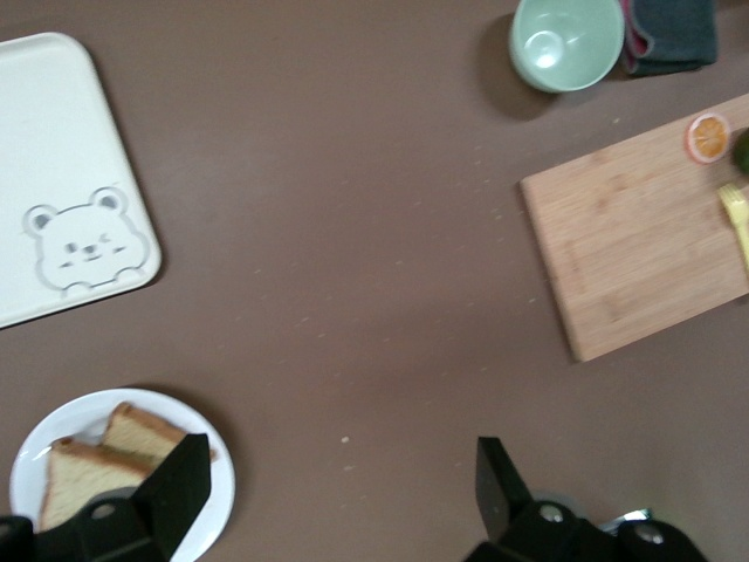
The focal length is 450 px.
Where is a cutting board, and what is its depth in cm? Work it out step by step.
Location: (638, 242)
Edge pixels: (613, 145), (681, 321)
Span in the image = √((681 − 613)² + (321 − 145)²) = 189 px
Real span ≈ 23.8 cm
Depth = focal length × real span / span in the image = 450 × 23.8 / 189 = 56.7 cm
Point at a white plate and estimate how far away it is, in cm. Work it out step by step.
Location: (78, 245)
Edge pixels: (80, 43), (80, 303)
Span in the image = 303 − 43 = 260 px
Real span ≈ 27.1 cm
Depth = focal length × real span / span in the image = 450 × 27.1 / 260 = 46.9 cm
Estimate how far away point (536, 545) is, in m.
0.093
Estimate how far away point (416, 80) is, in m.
0.514
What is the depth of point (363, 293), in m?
0.533
